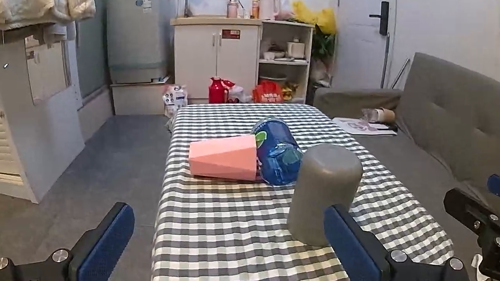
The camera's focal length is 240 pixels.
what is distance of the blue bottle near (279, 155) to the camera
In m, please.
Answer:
Close to 0.325 meters.
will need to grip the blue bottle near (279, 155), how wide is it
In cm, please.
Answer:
About 6.0 centimeters.
